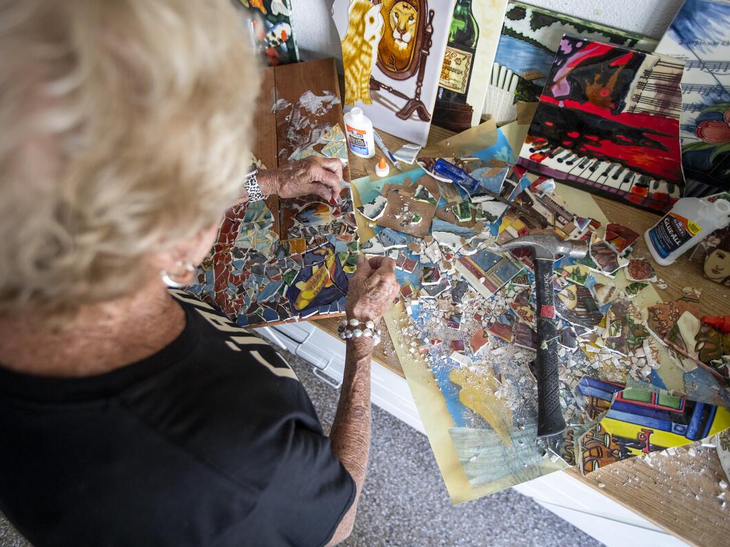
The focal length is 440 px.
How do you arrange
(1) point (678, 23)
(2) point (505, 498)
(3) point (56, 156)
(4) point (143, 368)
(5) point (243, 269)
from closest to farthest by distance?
(3) point (56, 156) → (4) point (143, 368) → (1) point (678, 23) → (5) point (243, 269) → (2) point (505, 498)

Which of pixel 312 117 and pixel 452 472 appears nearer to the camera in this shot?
pixel 452 472

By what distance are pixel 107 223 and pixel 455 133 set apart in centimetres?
112

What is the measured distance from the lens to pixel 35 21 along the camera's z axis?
0.36m

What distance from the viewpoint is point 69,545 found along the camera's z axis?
1.86ft

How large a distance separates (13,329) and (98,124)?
1.15 ft

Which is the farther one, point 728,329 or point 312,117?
point 312,117

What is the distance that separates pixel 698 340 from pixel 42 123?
125cm

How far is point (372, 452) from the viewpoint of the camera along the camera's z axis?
185cm

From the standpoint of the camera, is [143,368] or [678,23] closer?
[143,368]

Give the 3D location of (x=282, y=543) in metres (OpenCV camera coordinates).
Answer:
(-0.12, 0.39, 0.63)

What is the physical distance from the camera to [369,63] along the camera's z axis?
4.06ft

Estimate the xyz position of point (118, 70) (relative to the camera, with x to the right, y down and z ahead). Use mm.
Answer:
(-215, -177, 382)

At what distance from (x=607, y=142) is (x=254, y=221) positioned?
36.3 inches

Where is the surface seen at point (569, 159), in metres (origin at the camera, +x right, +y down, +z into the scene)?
(0.54, -0.30, 1.18)

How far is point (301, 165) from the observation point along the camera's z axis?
3.82ft

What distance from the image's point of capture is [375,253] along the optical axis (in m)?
1.17

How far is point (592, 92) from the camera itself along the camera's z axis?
40.1 inches

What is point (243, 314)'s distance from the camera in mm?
1094

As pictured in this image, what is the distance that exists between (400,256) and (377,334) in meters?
0.24

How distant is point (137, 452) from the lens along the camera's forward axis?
1.76ft

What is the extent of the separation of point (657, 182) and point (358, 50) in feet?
2.80

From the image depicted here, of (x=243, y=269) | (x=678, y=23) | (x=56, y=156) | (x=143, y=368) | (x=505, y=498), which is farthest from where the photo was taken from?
(x=505, y=498)
